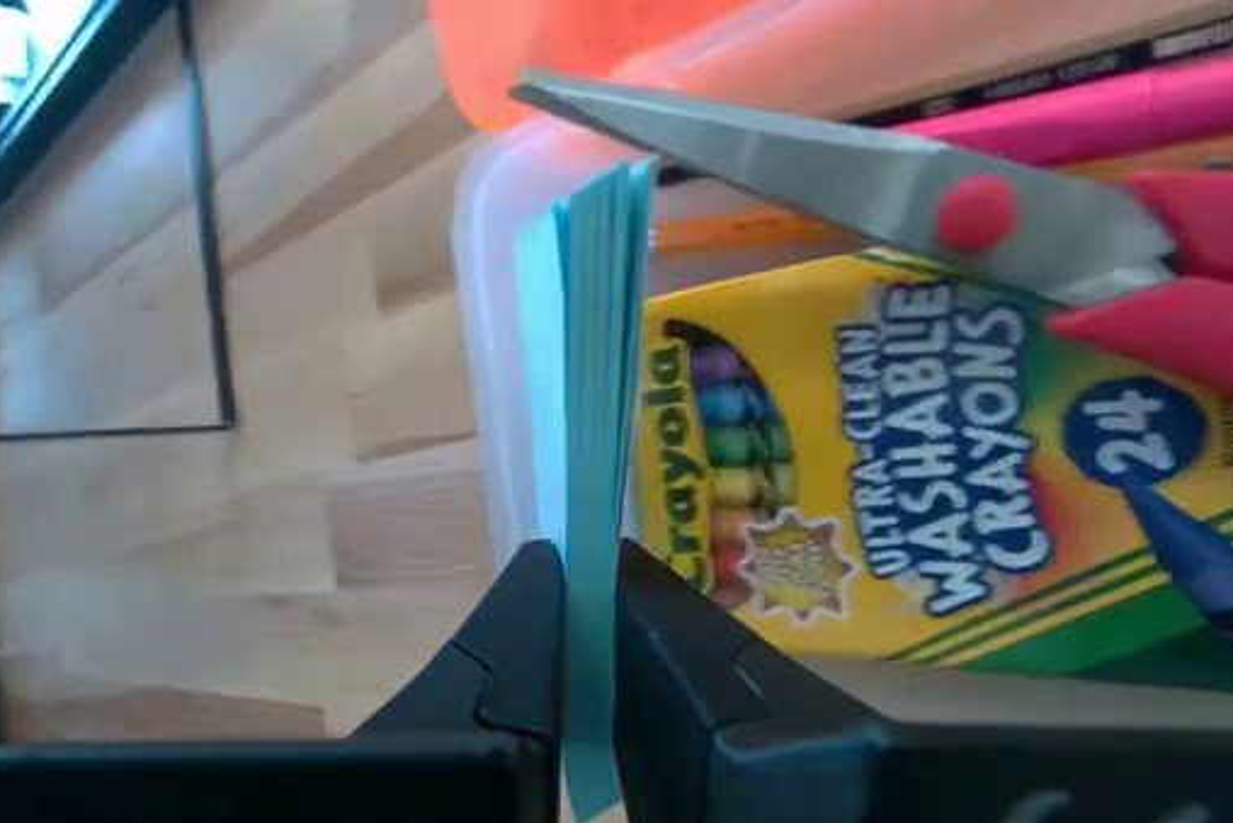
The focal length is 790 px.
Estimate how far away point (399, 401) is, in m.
0.265
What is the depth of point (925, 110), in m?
0.152
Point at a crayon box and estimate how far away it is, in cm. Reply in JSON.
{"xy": [889, 440], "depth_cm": 13.3}
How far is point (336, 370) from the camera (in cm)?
28.8
